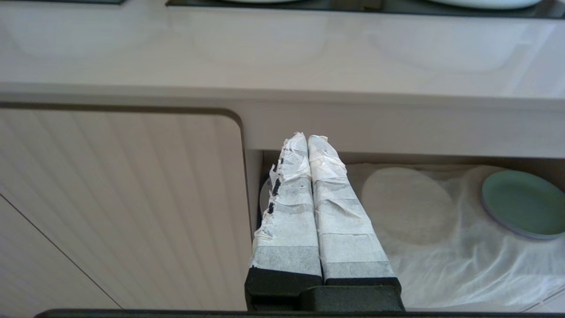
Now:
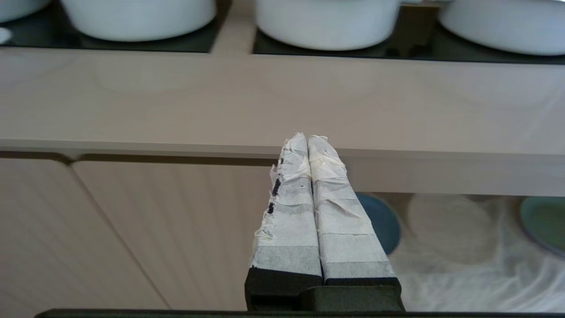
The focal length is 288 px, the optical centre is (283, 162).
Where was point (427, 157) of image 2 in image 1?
[328, 101]
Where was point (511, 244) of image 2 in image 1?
[471, 224]
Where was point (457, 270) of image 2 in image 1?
[410, 251]
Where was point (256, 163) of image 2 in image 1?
[132, 109]
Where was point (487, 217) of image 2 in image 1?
[448, 196]
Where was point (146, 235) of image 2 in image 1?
[45, 203]
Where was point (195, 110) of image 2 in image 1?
[74, 53]
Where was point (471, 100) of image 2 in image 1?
[399, 47]
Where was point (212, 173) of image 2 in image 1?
[86, 122]
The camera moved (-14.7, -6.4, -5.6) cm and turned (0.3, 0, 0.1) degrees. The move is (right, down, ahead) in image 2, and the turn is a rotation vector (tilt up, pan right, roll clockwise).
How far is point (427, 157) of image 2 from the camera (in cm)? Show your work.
Same point in image 1: (328, 101)
Lens distortion: small
With the camera's turn undone = (328, 101) rotated by (-0.3, 0, -0.1) degrees = (328, 102)
Parallax in x = 328 - 427 = -99 px
Pixels from centre = 328 - 283 = 45 px
Depth = (focal length * move right - pixels from centre * move ahead) / parallax = (288 * (-14.7) - 45 * (-5.6)) / (-99) = (-4233.6 - (-252)) / (-99) = -3981.6 / (-99) = 40.2 cm
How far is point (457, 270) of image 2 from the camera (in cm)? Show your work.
Same point in image 1: (410, 251)
Lens distortion: small
With the camera's turn undone = (410, 251) rotated by (-0.3, 0, -0.1) degrees = (410, 252)
Parallax in x = 410 - 457 = -47 px
Pixels from centre = 410 - 283 = 127 px
Depth = (focal length * move right - pixels from centre * move ahead) / parallax = (288 * (-14.7) - 127 * (-5.6)) / (-47) = (-4233.6 - (-711.2)) / (-47) = -3522.4 / (-47) = 74.9 cm
